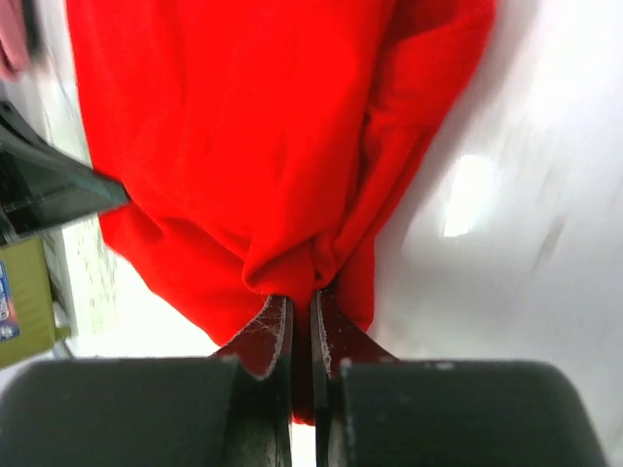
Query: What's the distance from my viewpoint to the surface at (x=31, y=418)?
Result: Approx. 0.031 m.
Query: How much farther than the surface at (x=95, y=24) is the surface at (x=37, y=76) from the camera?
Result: Approx. 0.228 m.
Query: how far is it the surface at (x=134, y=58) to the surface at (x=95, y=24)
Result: Approx. 0.041 m.
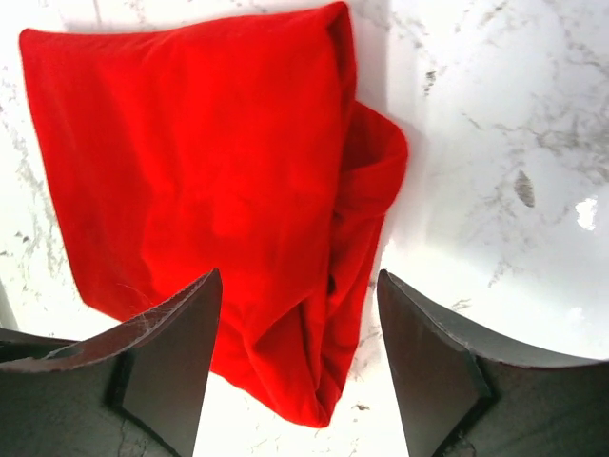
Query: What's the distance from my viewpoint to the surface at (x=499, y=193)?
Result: Approx. 0.145 m.
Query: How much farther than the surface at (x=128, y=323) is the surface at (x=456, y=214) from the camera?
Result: Approx. 0.061 m.
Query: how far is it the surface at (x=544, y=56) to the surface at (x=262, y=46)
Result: Approx. 0.102 m.
